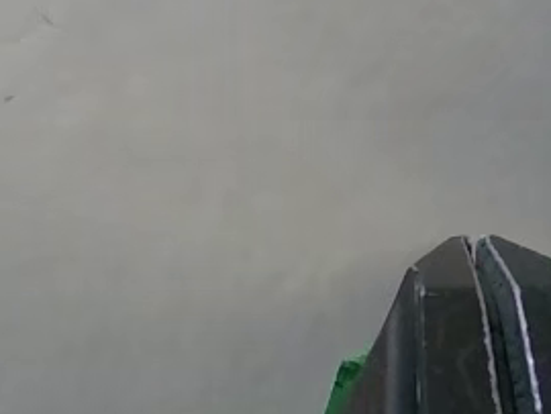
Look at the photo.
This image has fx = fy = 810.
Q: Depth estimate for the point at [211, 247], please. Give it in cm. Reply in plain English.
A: The distance from the camera to the point at [211, 247] is 11.2 cm.
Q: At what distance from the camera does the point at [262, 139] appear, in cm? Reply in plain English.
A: From the viewpoint of this photo, the point at [262, 139] is 12.2 cm away.
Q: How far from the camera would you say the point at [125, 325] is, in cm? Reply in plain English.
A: The distance from the camera to the point at [125, 325] is 10.7 cm.
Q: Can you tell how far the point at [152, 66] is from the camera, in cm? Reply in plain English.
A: From the viewpoint of this photo, the point at [152, 66] is 13.3 cm away.
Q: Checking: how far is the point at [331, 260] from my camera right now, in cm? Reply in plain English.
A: The point at [331, 260] appears at a camera distance of 10.8 cm.
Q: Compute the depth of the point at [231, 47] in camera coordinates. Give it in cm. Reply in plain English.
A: Seen from the camera, the point at [231, 47] lies at a depth of 13.3 cm.
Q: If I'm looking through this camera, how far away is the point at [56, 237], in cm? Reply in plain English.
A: The scene depth at the point at [56, 237] is 11.7 cm.
